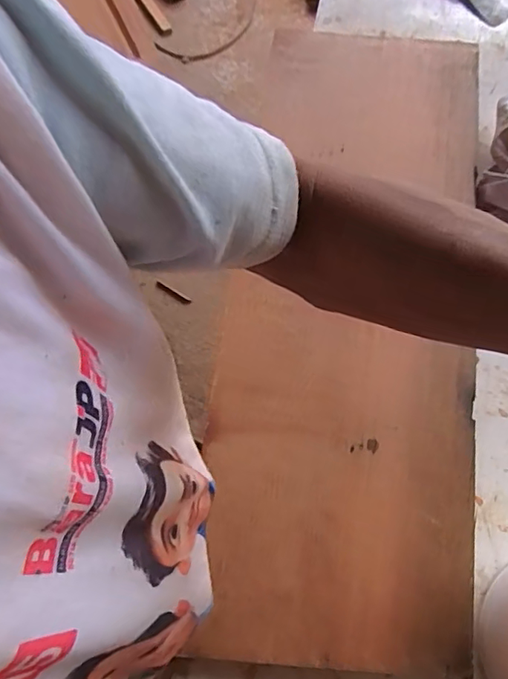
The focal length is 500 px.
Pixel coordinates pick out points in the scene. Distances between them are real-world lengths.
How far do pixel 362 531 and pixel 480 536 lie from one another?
0.400 feet

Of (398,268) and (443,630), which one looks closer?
(398,268)

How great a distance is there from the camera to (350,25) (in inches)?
31.49

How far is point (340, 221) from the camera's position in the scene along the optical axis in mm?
286

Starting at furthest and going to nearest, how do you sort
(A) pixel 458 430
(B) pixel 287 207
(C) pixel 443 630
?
(A) pixel 458 430, (C) pixel 443 630, (B) pixel 287 207

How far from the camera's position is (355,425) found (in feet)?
1.625

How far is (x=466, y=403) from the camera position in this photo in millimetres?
484

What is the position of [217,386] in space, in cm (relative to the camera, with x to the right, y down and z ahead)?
(-3.1, 5.9, 54.8)

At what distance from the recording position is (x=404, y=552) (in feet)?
1.393

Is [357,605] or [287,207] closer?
[287,207]

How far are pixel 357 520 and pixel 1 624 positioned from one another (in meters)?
0.328

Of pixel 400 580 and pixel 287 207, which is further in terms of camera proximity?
pixel 400 580

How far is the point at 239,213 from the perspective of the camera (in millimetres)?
269

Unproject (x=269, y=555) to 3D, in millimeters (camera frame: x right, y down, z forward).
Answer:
(17, 212, 452)

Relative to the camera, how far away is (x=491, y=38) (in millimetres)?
760

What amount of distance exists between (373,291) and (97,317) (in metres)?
0.150

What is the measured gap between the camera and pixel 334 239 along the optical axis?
29.3cm

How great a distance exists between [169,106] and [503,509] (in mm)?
437

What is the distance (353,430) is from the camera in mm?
494

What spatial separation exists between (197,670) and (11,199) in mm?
421

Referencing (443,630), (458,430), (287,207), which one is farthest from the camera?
(458,430)

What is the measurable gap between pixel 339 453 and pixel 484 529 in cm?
16.8

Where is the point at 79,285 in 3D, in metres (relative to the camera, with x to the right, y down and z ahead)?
(-0.073, -0.018, 0.254)
